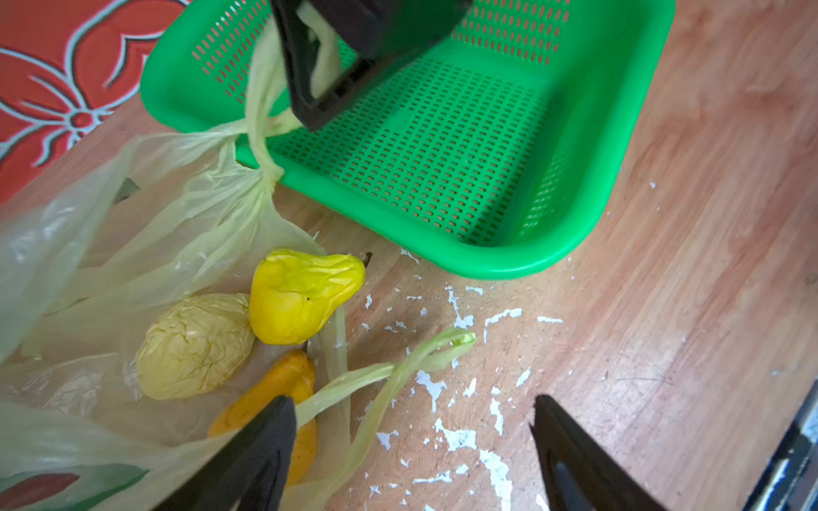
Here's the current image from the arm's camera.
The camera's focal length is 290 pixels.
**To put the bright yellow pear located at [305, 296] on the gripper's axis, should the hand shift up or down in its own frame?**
The gripper should go down.

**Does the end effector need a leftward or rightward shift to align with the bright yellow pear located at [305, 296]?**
Pretty sure it's left.

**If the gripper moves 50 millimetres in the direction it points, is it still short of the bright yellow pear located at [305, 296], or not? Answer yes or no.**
Yes

